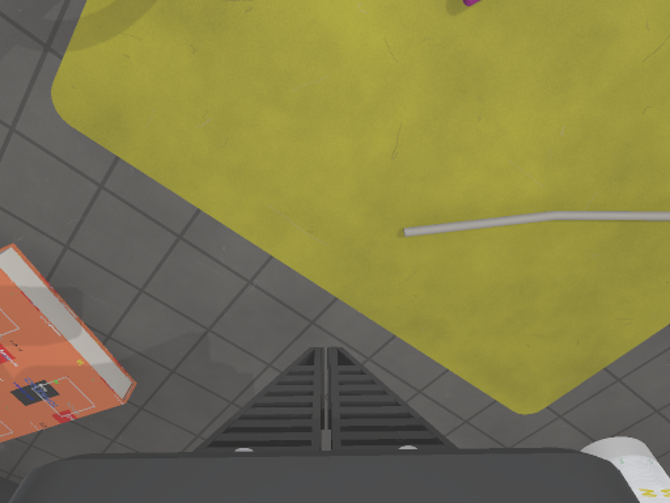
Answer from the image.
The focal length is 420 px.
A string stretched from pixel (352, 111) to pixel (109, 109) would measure 11.7 centimeters.
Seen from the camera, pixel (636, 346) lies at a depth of 27.0 centimeters.
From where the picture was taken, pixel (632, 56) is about 18.9 centimeters away.
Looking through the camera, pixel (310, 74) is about 19.4 centimeters away.
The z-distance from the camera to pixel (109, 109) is 20.3 centimeters.
